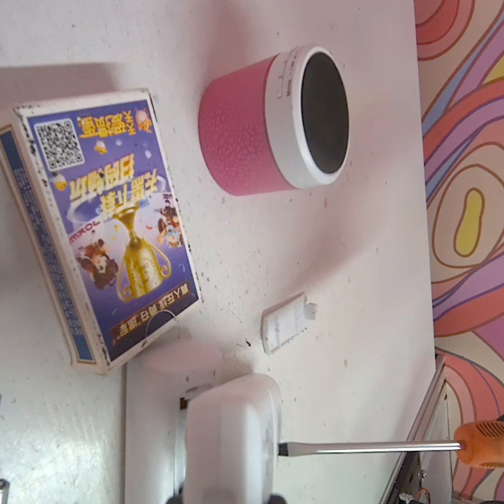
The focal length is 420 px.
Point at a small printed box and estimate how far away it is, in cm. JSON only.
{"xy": [81, 156], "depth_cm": 14.3}
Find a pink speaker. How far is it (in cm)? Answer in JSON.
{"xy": [275, 107], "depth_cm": 18.6}
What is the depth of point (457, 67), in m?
0.556
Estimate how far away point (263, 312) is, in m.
0.266
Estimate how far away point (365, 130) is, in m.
0.394
